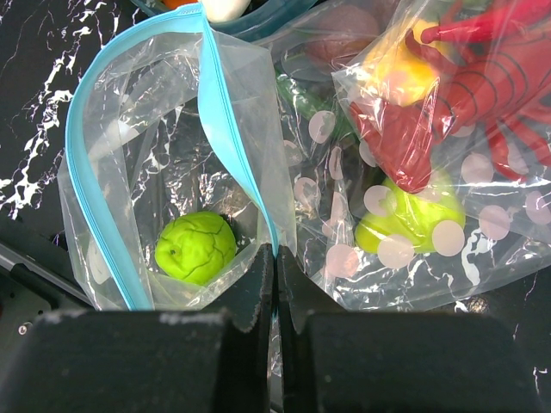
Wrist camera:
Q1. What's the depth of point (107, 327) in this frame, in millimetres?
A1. About 33 millimetres from the camera.

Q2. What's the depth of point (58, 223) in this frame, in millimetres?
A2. About 371 millimetres from the camera.

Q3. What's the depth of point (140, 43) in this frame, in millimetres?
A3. About 181 millimetres from the camera.

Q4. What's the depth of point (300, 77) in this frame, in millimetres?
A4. About 271 millimetres from the camera.

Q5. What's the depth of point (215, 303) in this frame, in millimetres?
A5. About 85 millimetres from the camera.

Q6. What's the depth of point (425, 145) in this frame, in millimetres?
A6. About 236 millimetres from the camera.

